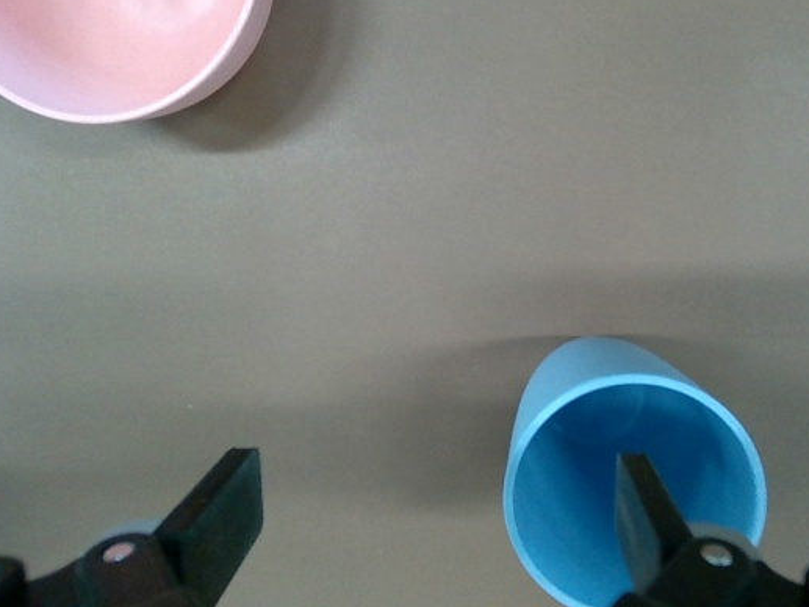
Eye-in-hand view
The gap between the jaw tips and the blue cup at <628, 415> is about one hundred forty-three millimetres.
